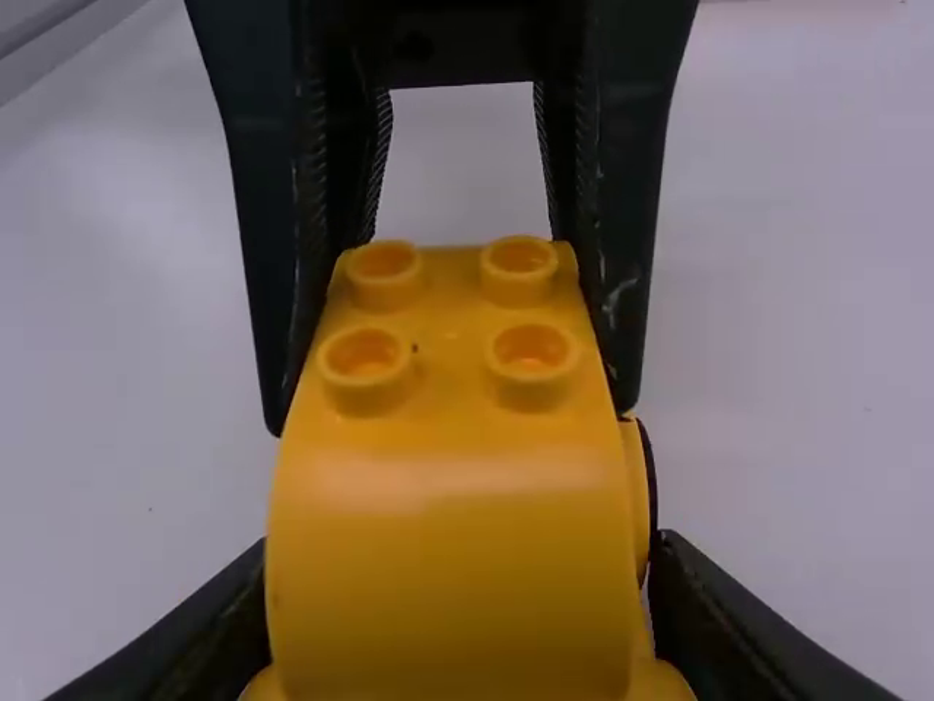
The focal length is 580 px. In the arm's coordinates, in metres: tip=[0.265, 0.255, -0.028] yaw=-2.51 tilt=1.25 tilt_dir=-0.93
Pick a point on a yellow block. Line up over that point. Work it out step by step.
Yellow block: pixel (458, 541)
Where the gripper would land: (472, 567)
Error right in the image ≈ 0.001 m
Error up in the image ≈ -0.018 m, ignoring height (the point only appears above the landing spot because of the viewpoint)
Image right, in the arm's axes = (cos(yaw), sin(yaw)) = (cos(-2.51), sin(-2.51)) = (-0.807, -0.590)
Image up, in the arm's axes = (-sin(yaw), cos(yaw)) = (0.590, -0.807)
Move = error right × image right + error up × image up = 0.001 × (-0.807, -0.590) + (-0.018) × (0.590, -0.807) = (-0.011, 0.014) m
Target = tip + move = (0.265, 0.255) + (-0.011, 0.014) = (0.254, 0.269) m
Length of the move = √((-0.011)² + 0.014²) = 0.018 m
Already lined up (within 0.02 m)? 0.018 < 0.02, so yes
